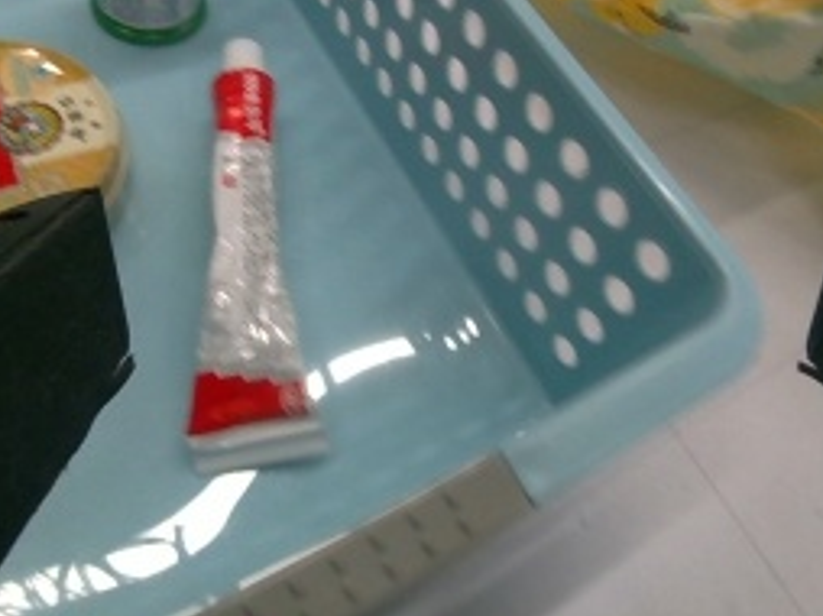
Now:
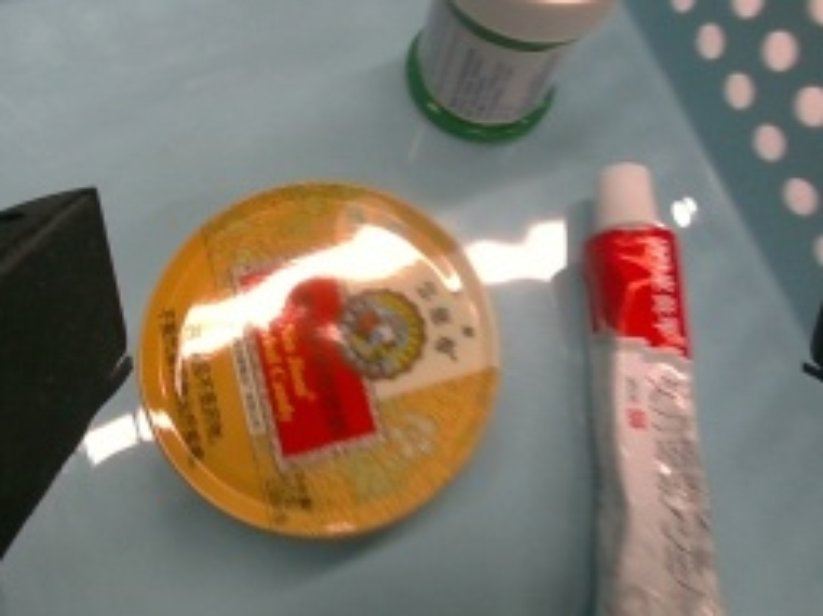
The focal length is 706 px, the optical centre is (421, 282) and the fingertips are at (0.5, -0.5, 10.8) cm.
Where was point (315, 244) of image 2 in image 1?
out of view
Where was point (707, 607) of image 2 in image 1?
[270, 286]
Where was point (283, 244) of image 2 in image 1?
out of view
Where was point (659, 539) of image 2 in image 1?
[240, 251]
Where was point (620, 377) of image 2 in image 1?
[219, 157]
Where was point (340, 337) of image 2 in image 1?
out of view
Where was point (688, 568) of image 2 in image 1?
[259, 266]
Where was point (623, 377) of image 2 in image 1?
[221, 157]
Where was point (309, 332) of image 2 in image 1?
out of view
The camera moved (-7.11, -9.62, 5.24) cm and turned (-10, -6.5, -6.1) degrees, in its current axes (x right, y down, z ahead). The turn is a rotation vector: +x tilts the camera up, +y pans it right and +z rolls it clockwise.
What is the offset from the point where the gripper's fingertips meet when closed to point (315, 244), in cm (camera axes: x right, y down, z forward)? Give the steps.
Match in image 1: out of view, so can't triangulate
Depth ≈ 14.2 cm
Right of the camera = (x − centre x) × depth / focal length = (315 − 421) × 14.2 / 706 = -2.1 cm
Down from the camera = (y − centre y) × depth / focal length = (244 − 282) × 14.2 / 706 = -0.8 cm
From the fingertips = (right, down, depth) − fingertips = (-2.1, -0.8, 14.2) − (0.5, -0.5, 10.8) = (-2.6, -0.3, 3.4) cm
Would closing now pinch that exact spot? no
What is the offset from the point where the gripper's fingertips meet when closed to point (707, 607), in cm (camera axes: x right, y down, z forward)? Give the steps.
Match in image 1: (270, 286)
Lens distortion: small
With the camera's turn undone = (270, 286) rotated by (10, 6.5, 6.1) degrees = (357, 151)
Disparity in y = 151 − 607 = -456 px
Pixels from centre = 151 − 282 = -131 px
Depth = (focal length × move down − pixels from centre × move ahead) / disparity = (706 × (-9.62) − (-131) × 5.24) / (-456) = (-6791.72 − (-686.44)) / (-456) = -6105.28 / (-456) = 13.4 cm
Right of the camera = (x − centre x) × depth / focal length = (707 − 421) × 13.4 / 706 = 5.4 cm
Down from the camera = (y − centre y) × depth / focal length = (607 − 282) × 13.4 / 706 = 6.2 cm
From the fingertips = (right, down, depth) − fingertips = (5.4, 6.2, 13.4) − (0.5, -0.5, 10.8) = (4.9, 6.7, 2.6) cm
Would closing now pinch that exact spot? no
